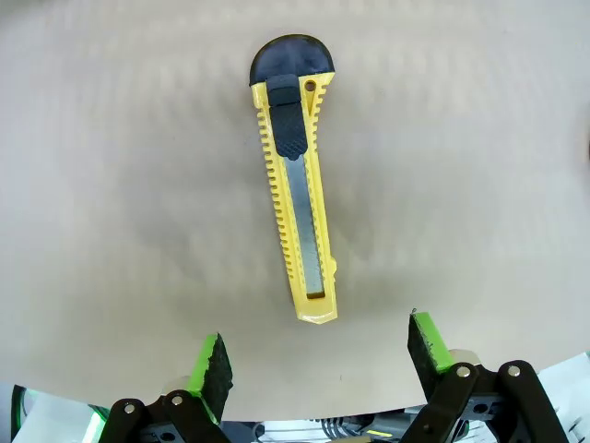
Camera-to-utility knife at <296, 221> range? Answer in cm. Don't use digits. Sixteen centimetres
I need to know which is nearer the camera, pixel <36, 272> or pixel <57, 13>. Pixel <57, 13>
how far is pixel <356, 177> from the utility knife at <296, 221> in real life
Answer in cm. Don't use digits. Four centimetres
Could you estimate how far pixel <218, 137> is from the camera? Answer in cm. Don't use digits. Fifteen centimetres
